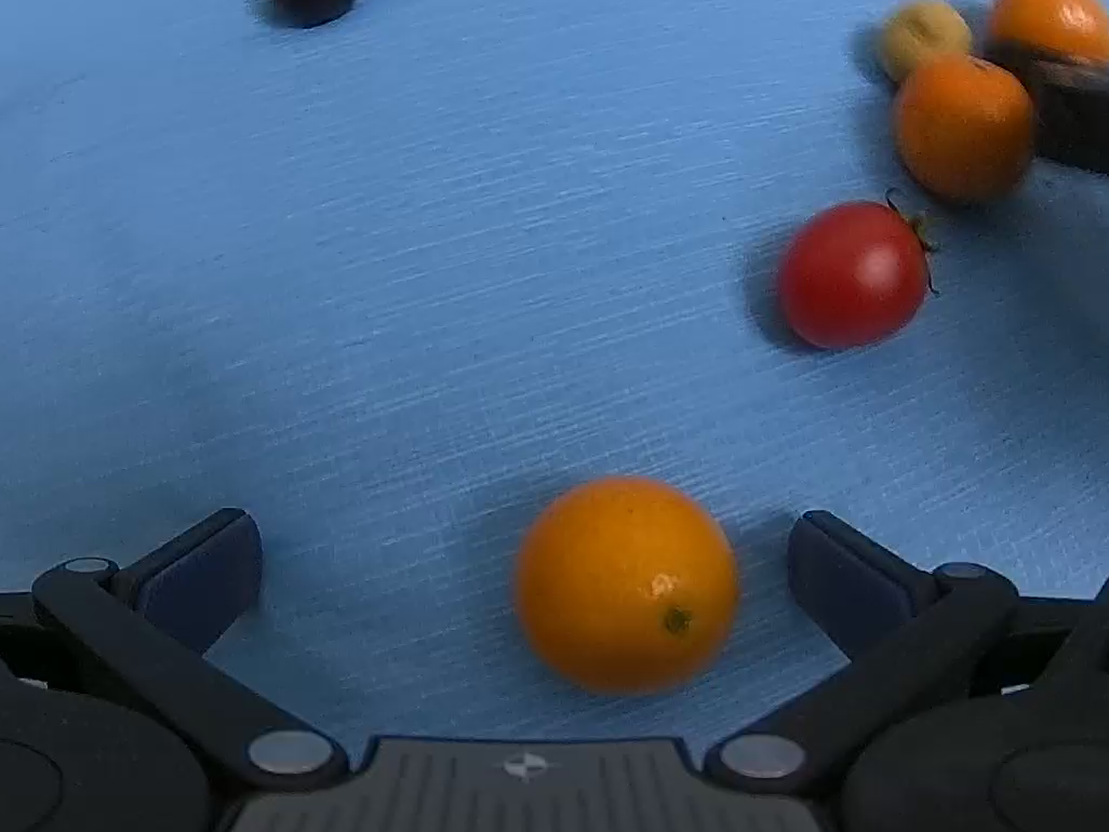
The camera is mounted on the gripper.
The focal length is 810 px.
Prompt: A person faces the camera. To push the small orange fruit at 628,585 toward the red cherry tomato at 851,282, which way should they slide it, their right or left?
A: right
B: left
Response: B

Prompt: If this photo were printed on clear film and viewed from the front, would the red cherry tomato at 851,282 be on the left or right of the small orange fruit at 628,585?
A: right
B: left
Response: A

